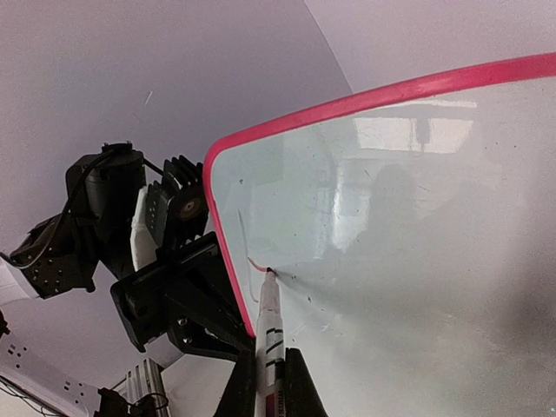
Query: Need the closer of the spot at pixel (176,360) and the spot at pixel (345,342) to the camera. Answer in a sentence.
Result: The spot at pixel (345,342) is the nearer one.
Query: Given 10 in, is the spot at pixel (402,64) nearer the camera than that? Return a boolean.
Result: false
Query: Let me know the depth of the spot at pixel (89,59). Tell me briefly.
Result: Depth: 16.2 in.
Query: What is the distance between the camera and the spot at pixel (248,139)? Tell me briefly.
Result: About 4.7 in.
